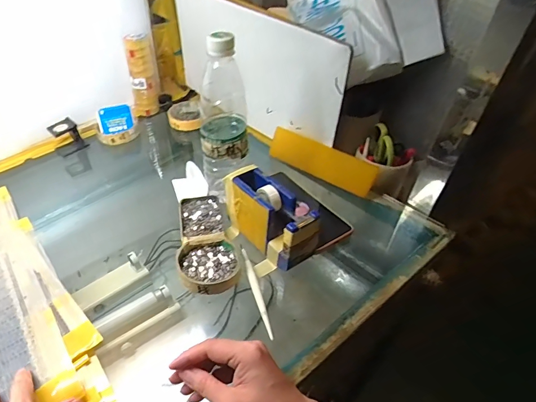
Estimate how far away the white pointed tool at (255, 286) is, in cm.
44.2
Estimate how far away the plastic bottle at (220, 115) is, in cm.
49.2
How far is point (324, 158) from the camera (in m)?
0.584
